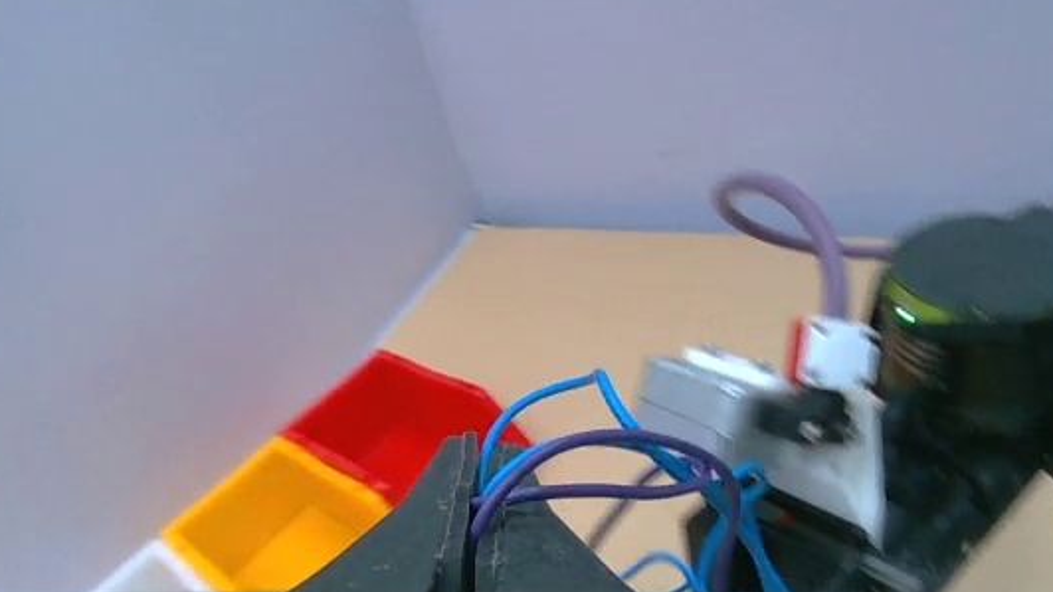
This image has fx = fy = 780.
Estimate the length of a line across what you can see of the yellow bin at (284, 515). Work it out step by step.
Real span ~ 12.6 cm
Edge pixels: (206, 580), (336, 470)
Span in the image = sqrt((336 - 206)**2 + (580 - 470)**2) = 170 px
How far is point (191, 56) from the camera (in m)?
0.611
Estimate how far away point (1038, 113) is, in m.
0.632
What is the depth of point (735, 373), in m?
0.246
